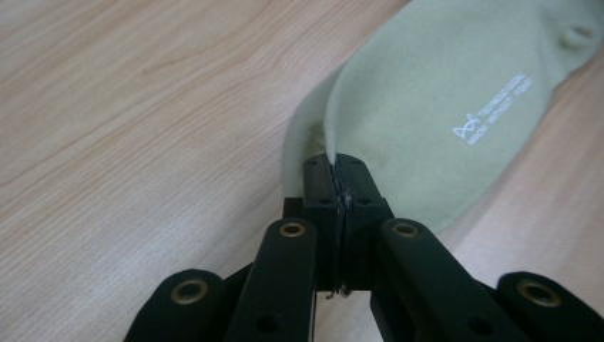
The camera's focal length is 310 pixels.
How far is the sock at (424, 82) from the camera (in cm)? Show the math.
True size ≈ 8.3 cm
Edges: (369, 38), (515, 155)
Size in the image = √((515 - 369)² + (155 - 38)²) = 187 px
Distance = focal length · true size / size in the image = 310 · 8.3 / 187 = 13.8 cm
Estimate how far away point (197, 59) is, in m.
0.17
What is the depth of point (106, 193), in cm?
14.5
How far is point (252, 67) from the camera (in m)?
0.17
